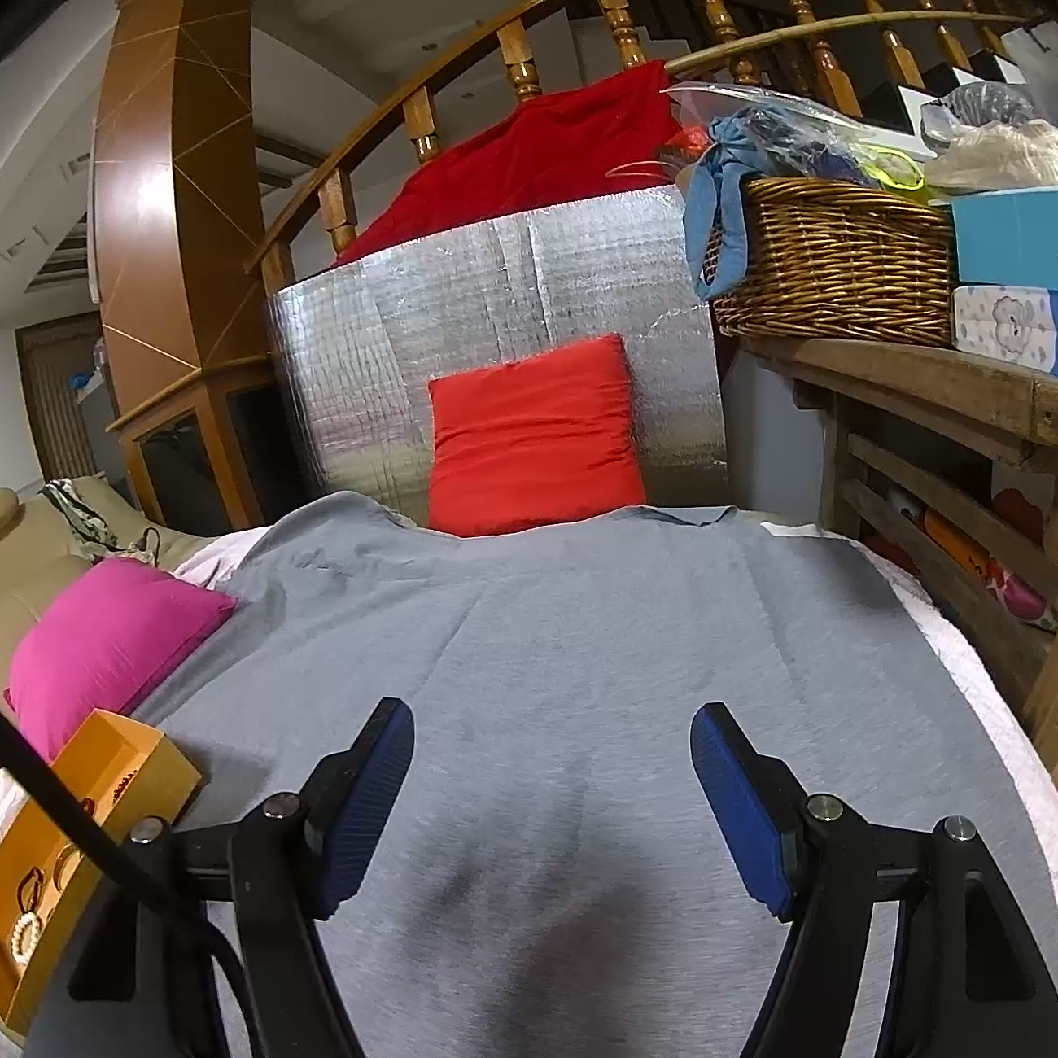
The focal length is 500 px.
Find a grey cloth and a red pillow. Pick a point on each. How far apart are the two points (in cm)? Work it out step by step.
Grey cloth: pixel (550, 898), depth ≈ 24.8 cm
Red pillow: pixel (532, 439), depth ≈ 89.2 cm
Offset across the image ≈ 43.5 cm
Depth offset = 89.2 − 24.8 = 64.4 cm
Total distance = √(offset across the image² + depth offset²) = √(43.5² + 64.4²) = 77.7 cm
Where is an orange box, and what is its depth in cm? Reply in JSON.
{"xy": [153, 784], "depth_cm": 30.7}
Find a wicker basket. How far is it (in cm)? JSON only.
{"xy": [840, 259], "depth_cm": 43.2}
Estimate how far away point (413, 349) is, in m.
0.986
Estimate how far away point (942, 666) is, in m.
0.333
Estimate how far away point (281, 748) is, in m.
0.405
